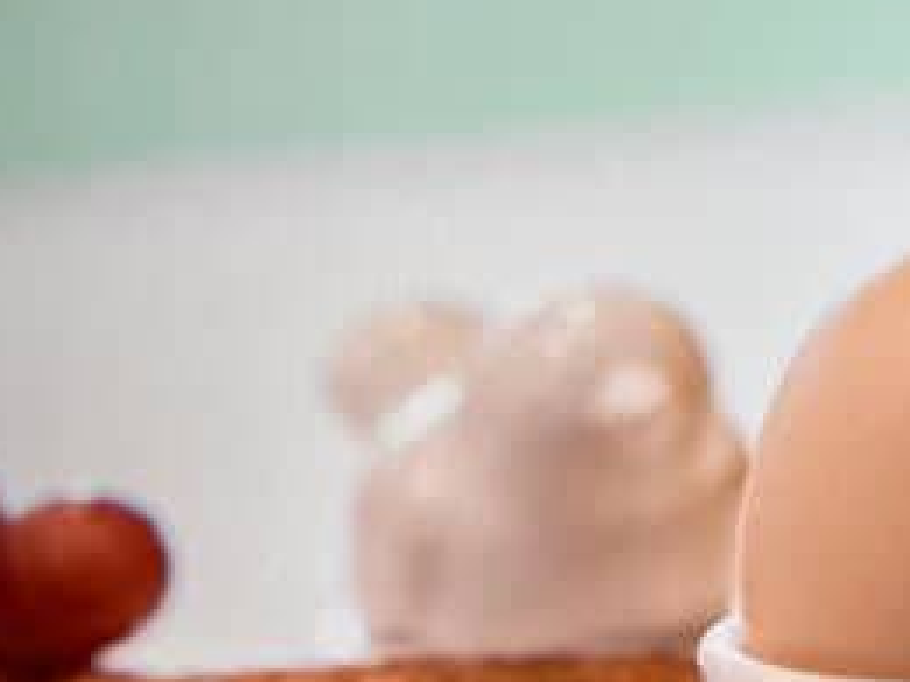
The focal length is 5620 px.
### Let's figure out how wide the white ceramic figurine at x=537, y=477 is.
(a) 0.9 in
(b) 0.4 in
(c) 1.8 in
(c)

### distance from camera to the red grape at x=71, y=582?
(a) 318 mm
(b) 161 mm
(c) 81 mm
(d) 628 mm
(d)

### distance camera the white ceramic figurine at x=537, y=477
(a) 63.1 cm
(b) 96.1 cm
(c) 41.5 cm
(a)

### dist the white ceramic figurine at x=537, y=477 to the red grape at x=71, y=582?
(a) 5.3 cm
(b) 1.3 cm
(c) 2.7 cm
(a)

